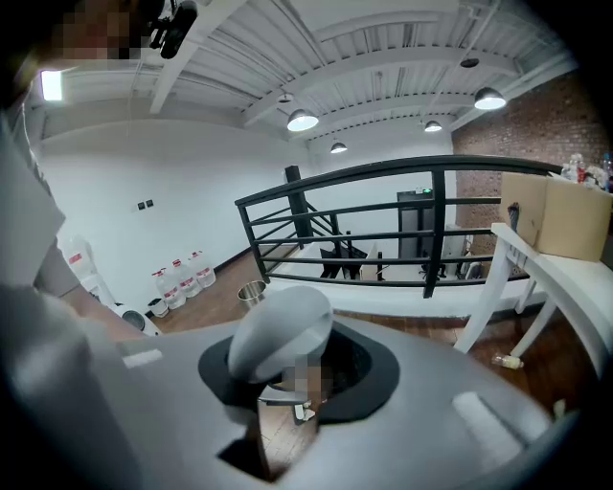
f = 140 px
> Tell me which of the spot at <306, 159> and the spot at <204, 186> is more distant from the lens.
the spot at <306, 159>
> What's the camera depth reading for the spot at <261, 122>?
about 302 cm
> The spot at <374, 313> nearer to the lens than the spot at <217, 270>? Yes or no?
yes
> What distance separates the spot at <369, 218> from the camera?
about 557 cm
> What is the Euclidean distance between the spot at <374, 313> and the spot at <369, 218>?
about 532 cm
